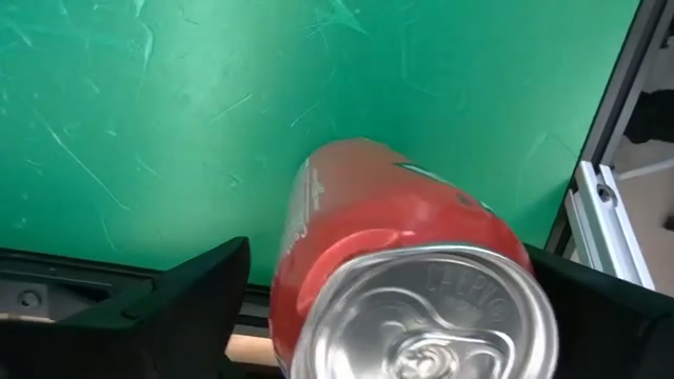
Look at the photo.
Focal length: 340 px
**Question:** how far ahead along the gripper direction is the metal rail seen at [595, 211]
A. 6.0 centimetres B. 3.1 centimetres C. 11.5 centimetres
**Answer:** A. 6.0 centimetres

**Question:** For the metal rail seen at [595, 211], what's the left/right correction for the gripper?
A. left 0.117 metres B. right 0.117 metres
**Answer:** B. right 0.117 metres

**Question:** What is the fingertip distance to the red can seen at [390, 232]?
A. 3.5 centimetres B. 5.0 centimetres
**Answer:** B. 5.0 centimetres

